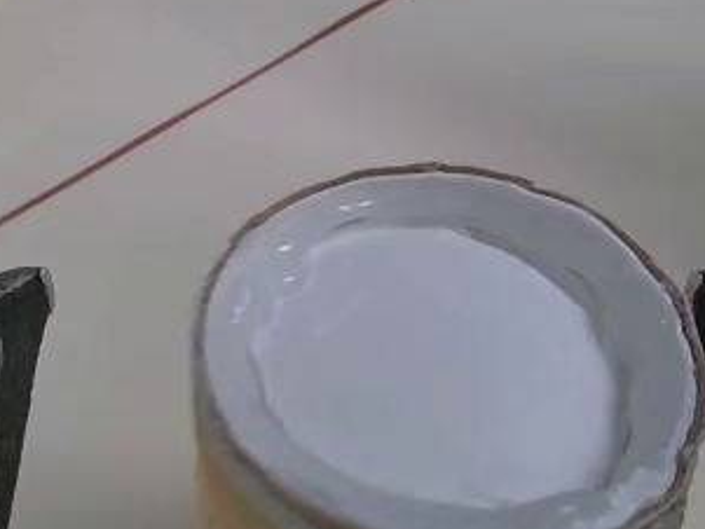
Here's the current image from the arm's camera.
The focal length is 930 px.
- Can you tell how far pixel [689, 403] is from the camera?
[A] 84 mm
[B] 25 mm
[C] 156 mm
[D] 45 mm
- [A]
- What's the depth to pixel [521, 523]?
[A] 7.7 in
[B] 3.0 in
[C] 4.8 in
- [B]
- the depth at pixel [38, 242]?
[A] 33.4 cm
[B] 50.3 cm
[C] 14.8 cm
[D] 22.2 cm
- [D]
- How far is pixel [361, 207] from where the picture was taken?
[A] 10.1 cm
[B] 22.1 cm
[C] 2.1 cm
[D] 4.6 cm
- [A]
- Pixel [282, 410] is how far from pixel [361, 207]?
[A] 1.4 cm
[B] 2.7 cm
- [B]
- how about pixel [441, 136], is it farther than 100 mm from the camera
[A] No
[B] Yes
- [B]
